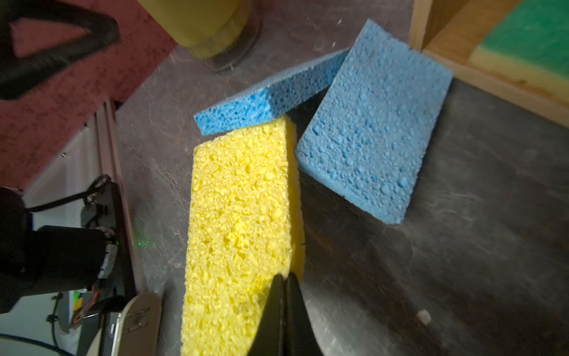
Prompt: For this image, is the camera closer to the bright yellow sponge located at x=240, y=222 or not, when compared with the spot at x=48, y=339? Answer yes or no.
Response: yes

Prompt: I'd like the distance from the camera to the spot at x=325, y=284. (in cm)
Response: 15.1 cm

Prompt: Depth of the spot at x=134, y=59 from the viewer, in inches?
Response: 15.3 in

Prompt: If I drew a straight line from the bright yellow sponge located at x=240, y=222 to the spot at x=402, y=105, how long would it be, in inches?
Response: 5.1 in

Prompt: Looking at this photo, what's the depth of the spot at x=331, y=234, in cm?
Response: 15.9 cm

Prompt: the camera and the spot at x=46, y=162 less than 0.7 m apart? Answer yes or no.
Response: yes

